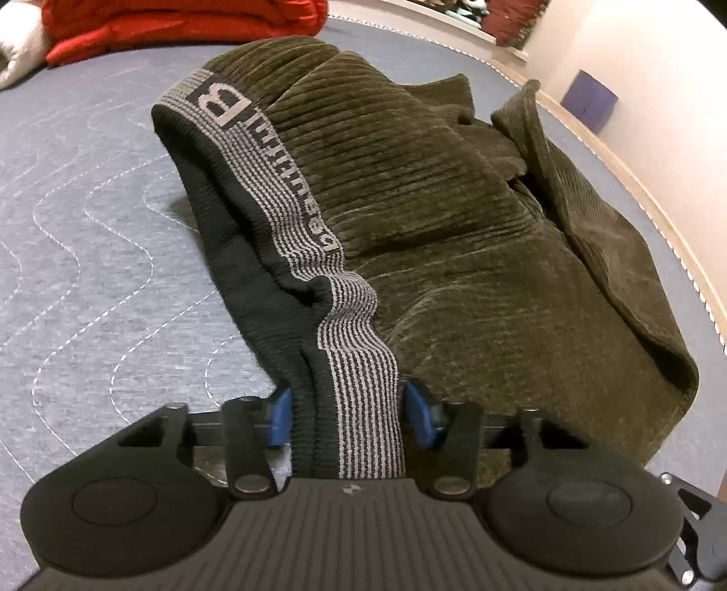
Q1. Would you say the spot at (x=104, y=308) is behind the spot at (x=436, y=26), depth-wise, from the camera's view? (yes/no)
A1. no

Q2. How long would a straight line from the spot at (x=545, y=59) to the spot at (x=287, y=298) be?
A2. 171.9 centimeters

Q3. By how much does the camera's distance to the spot at (x=470, y=56) exceed its distance to the grey quilted bed cover @ (x=91, y=237)? Don't guess: give 'missing' if it isn't shown.
A3. 89.7 centimeters

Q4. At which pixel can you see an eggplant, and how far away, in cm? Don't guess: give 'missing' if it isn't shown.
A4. missing

